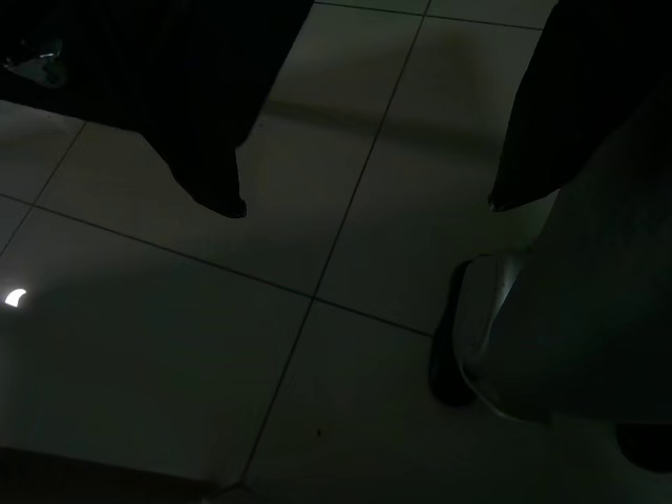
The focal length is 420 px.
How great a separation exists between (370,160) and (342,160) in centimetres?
4.2

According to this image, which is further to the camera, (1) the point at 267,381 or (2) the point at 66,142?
(2) the point at 66,142

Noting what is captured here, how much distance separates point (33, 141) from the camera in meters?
0.756

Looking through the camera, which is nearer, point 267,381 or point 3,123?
point 267,381

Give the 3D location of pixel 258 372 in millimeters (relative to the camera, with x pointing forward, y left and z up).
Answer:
(534, 100, -146)

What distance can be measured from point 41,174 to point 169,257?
0.326m

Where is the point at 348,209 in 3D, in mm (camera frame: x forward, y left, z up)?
(604, -16, 71)

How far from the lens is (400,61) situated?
2.253 feet

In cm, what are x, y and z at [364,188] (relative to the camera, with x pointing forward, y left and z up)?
(60.9, -4.1, 10.3)

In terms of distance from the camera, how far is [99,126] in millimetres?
743

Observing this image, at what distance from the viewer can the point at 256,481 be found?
0.474m

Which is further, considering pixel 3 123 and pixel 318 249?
pixel 3 123

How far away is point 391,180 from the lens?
60.6cm

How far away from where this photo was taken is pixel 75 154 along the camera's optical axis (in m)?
0.729

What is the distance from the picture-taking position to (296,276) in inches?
22.76

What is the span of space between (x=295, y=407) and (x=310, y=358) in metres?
0.062

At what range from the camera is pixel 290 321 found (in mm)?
554

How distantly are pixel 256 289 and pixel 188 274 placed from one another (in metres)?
0.110

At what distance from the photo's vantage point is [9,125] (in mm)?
781

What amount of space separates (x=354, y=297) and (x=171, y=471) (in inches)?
12.09

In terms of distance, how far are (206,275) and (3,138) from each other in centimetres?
52.8
